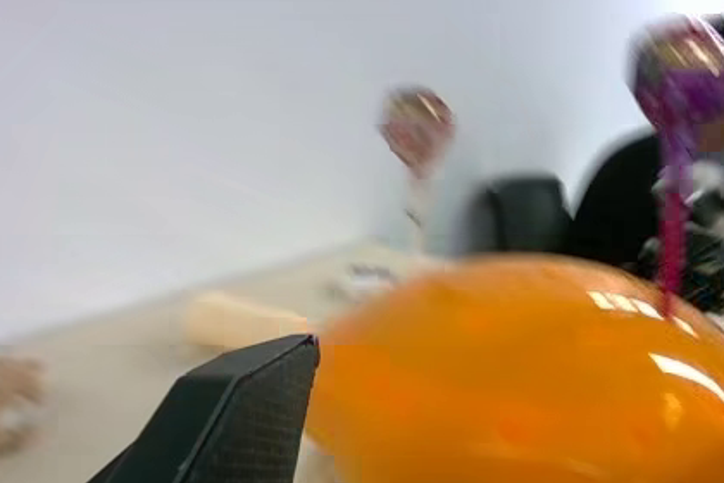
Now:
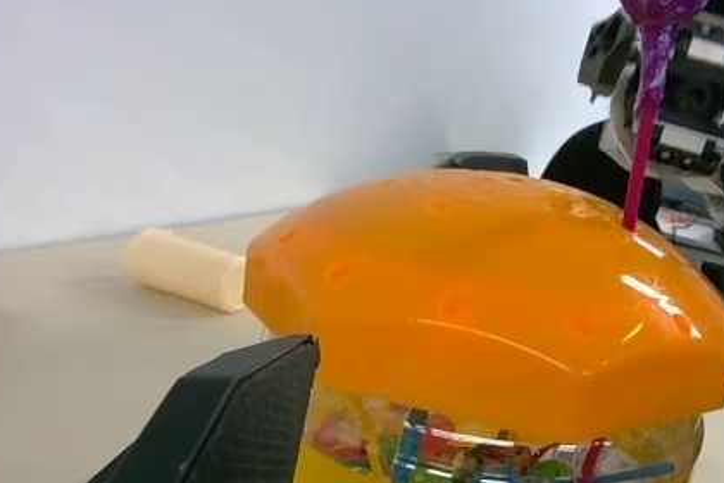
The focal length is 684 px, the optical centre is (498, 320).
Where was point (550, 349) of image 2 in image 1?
[606, 463]
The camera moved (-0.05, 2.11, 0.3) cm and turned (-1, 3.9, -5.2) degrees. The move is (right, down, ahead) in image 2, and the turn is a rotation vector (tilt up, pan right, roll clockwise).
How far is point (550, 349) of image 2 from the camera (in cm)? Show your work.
Match in image 1: (606, 463)
Lens distortion: small
Without the rotation = (606, 463) rotated by (1, -3.9, 5.2) degrees = (546, 457)
Disparity in y = 457 - 349 = 108 px
Pixels from centre = 457 - 320 = 137 px
Depth = (focal length * move down - pixels from centre * move ahead) / disparity = (684 * 2.11 - 137 * 0.3) / 108 = (1443.24 - 41.1) / 108 = 1402.14 / 108 = 13.0 cm
